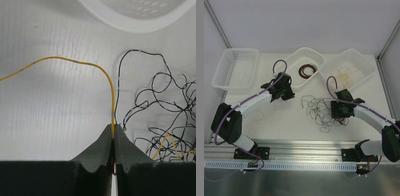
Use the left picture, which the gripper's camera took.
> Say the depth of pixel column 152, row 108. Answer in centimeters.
29.1 centimeters
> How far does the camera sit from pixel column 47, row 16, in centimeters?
20.3 centimeters
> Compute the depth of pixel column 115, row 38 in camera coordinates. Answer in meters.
0.236 meters
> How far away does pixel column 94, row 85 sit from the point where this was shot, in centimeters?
24.4 centimeters
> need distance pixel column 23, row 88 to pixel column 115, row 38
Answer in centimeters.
12.4 centimeters
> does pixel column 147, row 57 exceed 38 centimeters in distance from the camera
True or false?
False
